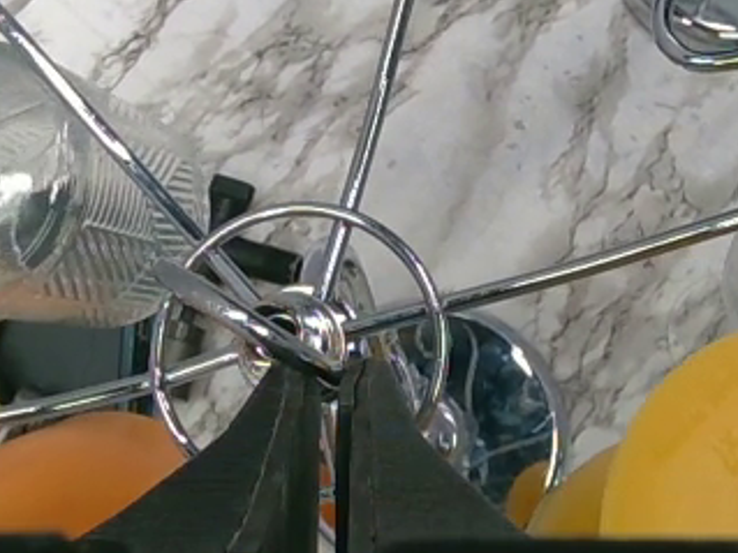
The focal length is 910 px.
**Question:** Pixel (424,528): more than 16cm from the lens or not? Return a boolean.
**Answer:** False

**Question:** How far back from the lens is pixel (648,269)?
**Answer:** Around 48.6cm.

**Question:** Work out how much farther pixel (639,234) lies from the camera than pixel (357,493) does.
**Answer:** Around 40.1cm.

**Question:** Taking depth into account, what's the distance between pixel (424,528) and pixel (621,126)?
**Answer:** Around 46.2cm.

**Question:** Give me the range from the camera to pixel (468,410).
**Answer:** Around 46.7cm.

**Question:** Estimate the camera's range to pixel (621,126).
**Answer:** Around 50.7cm.

